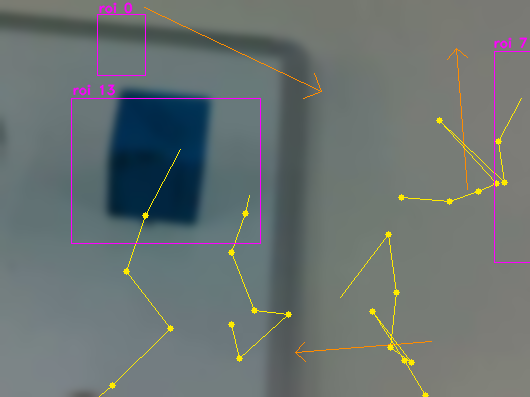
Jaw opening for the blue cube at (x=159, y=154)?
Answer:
0.048 metres
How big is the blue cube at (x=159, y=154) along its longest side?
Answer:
0.071 metres
